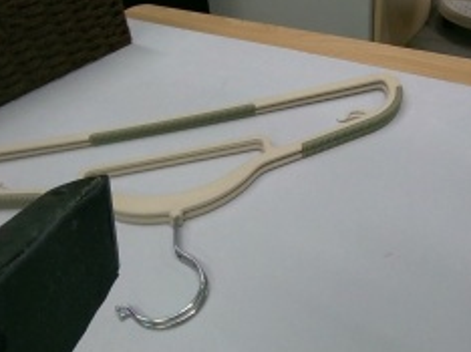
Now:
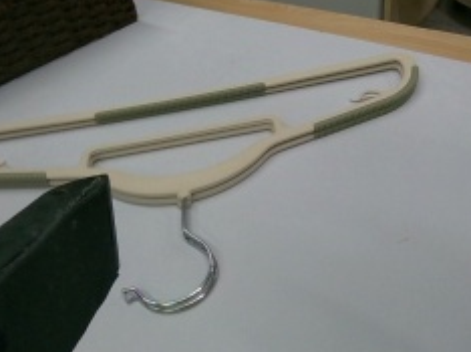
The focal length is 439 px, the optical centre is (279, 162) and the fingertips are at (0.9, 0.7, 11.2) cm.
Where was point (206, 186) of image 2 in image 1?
[198, 204]
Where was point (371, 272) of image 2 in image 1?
[360, 286]
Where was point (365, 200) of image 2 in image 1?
[352, 216]
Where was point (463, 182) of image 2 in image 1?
[448, 198]
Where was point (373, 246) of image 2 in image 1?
[361, 260]
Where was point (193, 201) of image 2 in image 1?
[185, 220]
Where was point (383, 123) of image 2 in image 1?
[370, 141]
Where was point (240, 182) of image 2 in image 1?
[231, 200]
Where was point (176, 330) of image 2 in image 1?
[168, 345]
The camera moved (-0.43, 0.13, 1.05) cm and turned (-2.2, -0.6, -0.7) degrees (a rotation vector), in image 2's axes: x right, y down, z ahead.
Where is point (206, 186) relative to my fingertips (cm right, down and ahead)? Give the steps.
Same point in image 1: (198, 204)
Lens distortion: small
Without the rotation = (198, 204) rotated by (2.2, 0.6, 0.7) degrees = (203, 186)
Shift in x = 203 - 206 = -3 px, too small to triangulate
Depth ~ 29.6 cm
Right of the camera = (x - centre x) * depth / focal length = (206 - 279) * 29.6 / 439 = -4.9 cm
Down from the camera = (y - centre y) * depth / focal length = (186 - 162) * 29.6 / 439 = 1.6 cm
Offset = (right, down, depth) - fingertips = (-4.9, 1.6, 29.6) - (0.9, 0.7, 11.2) = (-5.8, 0.9, 18.4) cm
Between the fingers? no
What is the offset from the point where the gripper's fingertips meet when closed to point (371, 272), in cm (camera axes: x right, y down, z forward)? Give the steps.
Same point in image 1: (360, 286)
Lens distortion: small
Without the rotation = (360, 286) rotated by (2.2, 0.6, 0.7) degrees = (363, 269)
Shift in x = 363 - 371 = -8 px, too small to triangulate
Depth ~ 24.0 cm
Right of the camera = (x - centre x) * depth / focal length = (371 - 279) * 24.0 / 439 = 5.0 cm
Down from the camera = (y - centre y) * depth / focal length = (272 - 162) * 24.0 / 439 = 6.0 cm
Offset = (right, down, depth) - fingertips = (5.0, 6.0, 24.0) - (0.9, 0.7, 11.2) = (4.1, 5.3, 12.8) cm
Between the fingers? no
